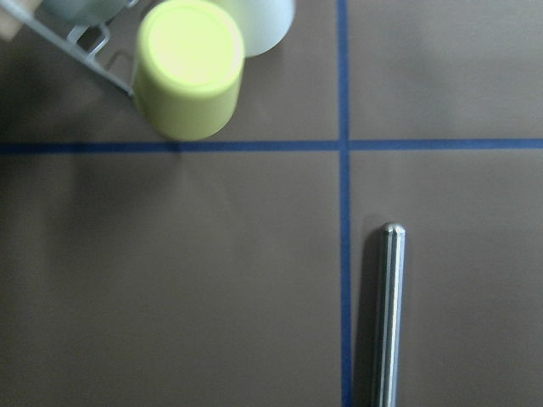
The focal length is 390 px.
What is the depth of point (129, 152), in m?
0.366
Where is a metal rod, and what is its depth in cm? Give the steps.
Location: (387, 347)
Edge pixels: (378, 314), (400, 315)
Size in pixels = √((400 - 378)² + (315 - 314)²) = 22 px
Real size ≈ 2.0 cm
Depth = focal length · real size / size in pixels = 390 · 2.0 / 22 = 35.5 cm
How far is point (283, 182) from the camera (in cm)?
36.9
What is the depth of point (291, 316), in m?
0.374
